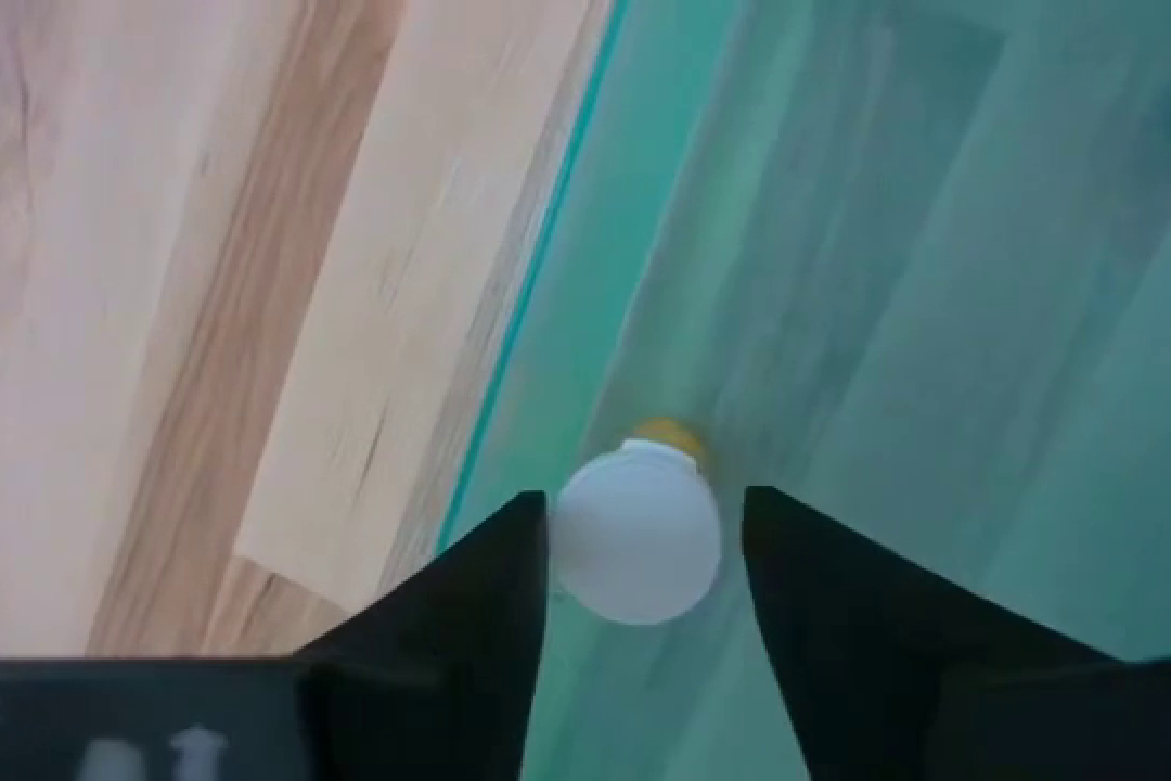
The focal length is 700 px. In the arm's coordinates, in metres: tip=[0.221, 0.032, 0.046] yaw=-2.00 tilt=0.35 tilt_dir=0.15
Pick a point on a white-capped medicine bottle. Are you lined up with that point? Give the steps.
White-capped medicine bottle: pixel (634, 528)
Going straight down, the gripper lands at: (643, 515)
Gap right in the image ≈ -0.001 m
Gap up in the image ≈ -0.002 m
Image right, in the arm's axes = (cos(yaw), sin(yaw)) = (cos(-2.00), sin(-2.00)) = (-0.416, -0.909)
Image up, in the arm's axes = (-sin(yaw), cos(yaw)) = (0.909, -0.416)
Move = gap right * image right + gap up * image up = -0.001 * (-0.416, -0.909) + (-0.002) * (0.909, -0.416) = (-0.001, 0.002) m
New position = tip + move = (0.221, 0.032) + (-0.001, 0.002) = (0.220, 0.034) m
Length of the move = sqrt((-0.001)^2 + 0.002^2) = 0.002 m
Lined up (within 0.02 m)? 0.002 < 0.02, so yes
